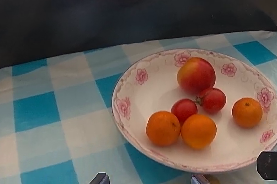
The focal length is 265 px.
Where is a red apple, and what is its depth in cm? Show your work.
Location: (195, 75)
Edge pixels: (182, 90), (209, 63)
Apparent size = sqrt((209 - 182)^2 + (90 - 63)^2) = 38 px
True size: about 4.4 cm
Distance = focal length * true size / apparent size = 265 * 4.4 / 38 = 30.7 cm
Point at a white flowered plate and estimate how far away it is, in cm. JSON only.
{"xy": [131, 124], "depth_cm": 26.5}
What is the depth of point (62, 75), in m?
0.34
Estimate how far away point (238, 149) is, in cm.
25.6
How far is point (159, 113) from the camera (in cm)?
25.0
